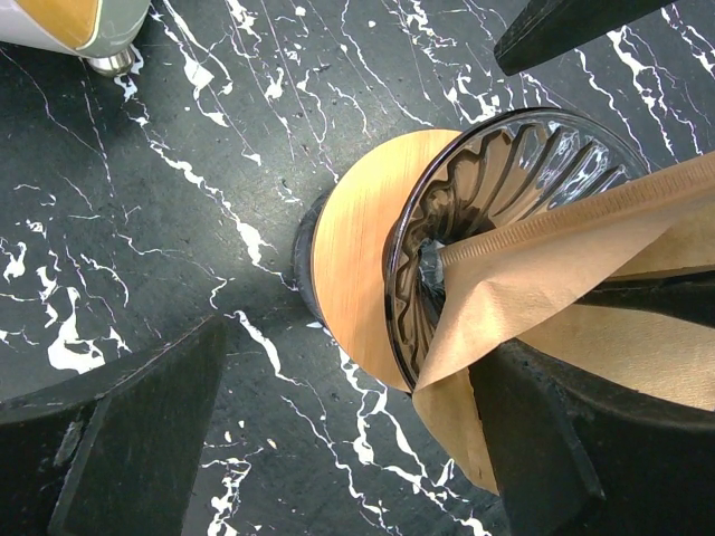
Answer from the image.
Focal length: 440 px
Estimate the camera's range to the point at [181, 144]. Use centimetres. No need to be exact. 27 cm
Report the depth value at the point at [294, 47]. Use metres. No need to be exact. 0.29 m
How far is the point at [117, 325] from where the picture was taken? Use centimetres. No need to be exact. 27 cm
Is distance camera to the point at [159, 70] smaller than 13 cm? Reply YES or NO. NO
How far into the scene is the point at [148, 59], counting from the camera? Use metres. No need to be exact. 0.27 m
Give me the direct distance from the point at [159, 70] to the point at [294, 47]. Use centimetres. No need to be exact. 9 cm
